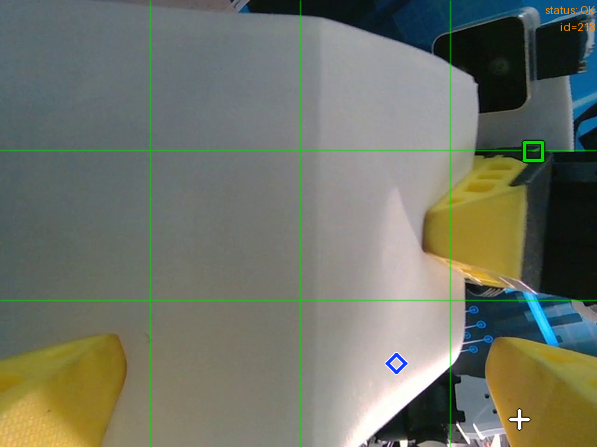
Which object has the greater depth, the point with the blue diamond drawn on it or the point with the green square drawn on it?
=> The point with the green square drawn on it.
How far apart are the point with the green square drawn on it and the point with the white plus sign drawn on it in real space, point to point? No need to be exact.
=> 121 mm.
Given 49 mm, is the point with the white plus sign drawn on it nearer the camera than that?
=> No.
